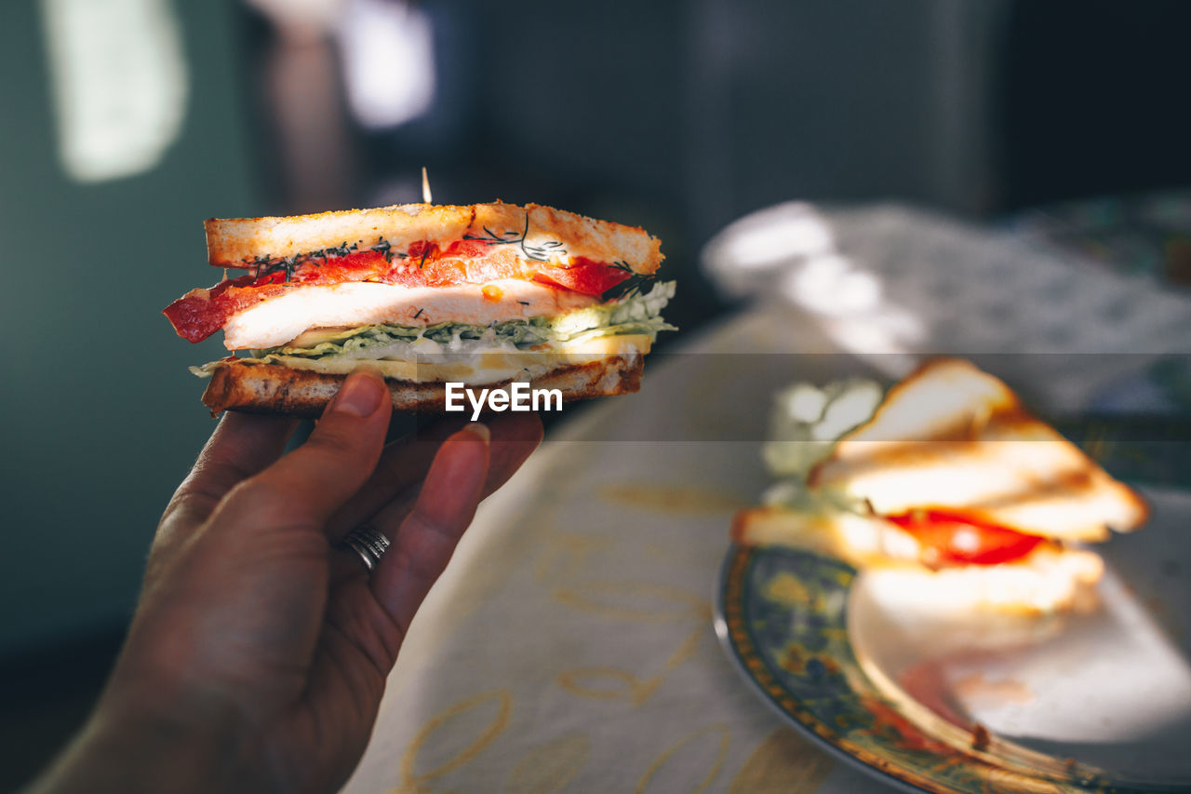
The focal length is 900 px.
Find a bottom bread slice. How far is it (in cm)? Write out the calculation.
Location: (403, 393)
Edge pixels: (203, 396), (638, 378)
Size in the image = √((638 − 203)² + (396 − 378)²) = 435 px
True size ≈ 11.9 cm
Distance from the camera = focal length × true size ÷ size in the image = 900 × 11.9 ÷ 435 = 24.6 cm
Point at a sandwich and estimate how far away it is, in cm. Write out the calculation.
Location: (424, 305)
Edge pixels: (164, 313), (671, 294)
Size in the image = √((671 − 164)² + (313 − 294)²) = 507 px
True size ≈ 14.1 cm
Distance from the camera = focal length × true size ÷ size in the image = 900 × 14.1 ÷ 507 = 25.0 cm
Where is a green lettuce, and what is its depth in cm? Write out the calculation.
Location: (507, 331)
Edge pixels: (254, 353), (672, 296)
Size in the image = √((672 − 254)² + (353 − 296)²) = 422 px
True size ≈ 12.0 cm
Distance from the camera = focal length × true size ÷ size in the image = 900 × 12.0 ÷ 422 = 25.6 cm
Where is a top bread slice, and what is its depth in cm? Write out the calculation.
Location: (434, 226)
Edge pixels: (208, 230), (659, 241)
Size in the image = √((659 − 208)² + (241 − 230)²) = 451 px
True size ≈ 12.3 cm
Distance from the camera = focal length × true size ÷ size in the image = 900 × 12.3 ÷ 451 = 24.5 cm
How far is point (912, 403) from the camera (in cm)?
25.7
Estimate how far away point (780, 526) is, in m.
0.25
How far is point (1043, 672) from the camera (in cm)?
22.4
